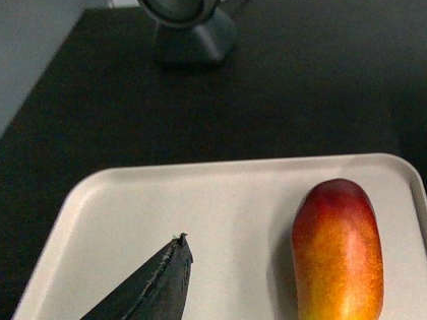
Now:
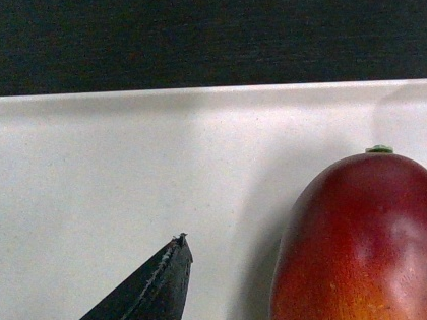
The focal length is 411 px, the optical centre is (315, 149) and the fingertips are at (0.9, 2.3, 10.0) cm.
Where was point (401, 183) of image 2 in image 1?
[347, 188]
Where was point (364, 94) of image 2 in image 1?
[333, 163]
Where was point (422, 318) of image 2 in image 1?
[356, 240]
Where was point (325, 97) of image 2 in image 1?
[313, 164]
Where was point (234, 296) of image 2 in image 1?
[270, 256]
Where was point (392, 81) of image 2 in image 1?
[348, 155]
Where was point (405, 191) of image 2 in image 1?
[349, 191]
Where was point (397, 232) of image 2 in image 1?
[345, 207]
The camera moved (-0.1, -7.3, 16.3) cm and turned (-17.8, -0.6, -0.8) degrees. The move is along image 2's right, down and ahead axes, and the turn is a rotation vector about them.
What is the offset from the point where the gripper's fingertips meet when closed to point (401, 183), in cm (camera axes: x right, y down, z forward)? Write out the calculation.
Match in image 1: (347, 188)
Lens distortion: small
With the camera's turn undone = (347, 188) rotated by (17.8, 0.6, 0.8) degrees = (352, 59)
Shift in y = 59 − 183 = -124 px
Pixels from centre = 59 − 149 = -90 px
Depth = (focal length × move down − pixels from centre × move ahead) / shift = (411 × (-7.3) − (-90) × 16.3) / (-124) = (-3000.3 − (-1467)) / (-124) = -1533.3 / (-124) = 12.4 cm
Right of the camera = (x − centre x) × depth / focal length = (401 − 315) × 12.4 / 411 = 2.6 cm
Down from the camera = (y − centre y) × depth / focal length = (183 − 149) × 12.4 / 411 = 1.0 cm
Offset = (right, down, depth) − fingertips = (2.6, 1.0, 12.4) − (0.9, 2.3, 10.0) = (1.7, -1.3, 2.4) cm
Between the fingers? no
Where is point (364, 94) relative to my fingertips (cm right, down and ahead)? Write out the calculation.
Match in image 1: (333, 163)
Lens distortion: small
With the camera's turn undone = (333, 163) rotated by (17.8, 0.6, 0.8) degrees = (339, 33)
Shift in y = 33 − 94 = -61 px
Pixels from centre = 33 − 149 = -116 px
Depth = (focal length × move down − pixels from centre × move ahead) / shift = (411 × (-7.3) − (-116) × 16.3) / (-61) = (-3000.3 − (-1890.8)) / (-61) = -1109.5 / (-61) = 18.2 cm
Right of the camera = (x − centre x) × depth / focal length = (364 − 315) × 18.2 / 411 = 2.2 cm
Down from the camera = (y − centre y) × depth / focal length = (94 − 149) × 18.2 / 411 = -2.4 cm
Offset = (right, down, depth) − fingertips = (2.2, -2.4, 18.2) − (0.9, 2.3, 10.0) = (1.3, -4.7, 8.2) cm
Between the fingers? no
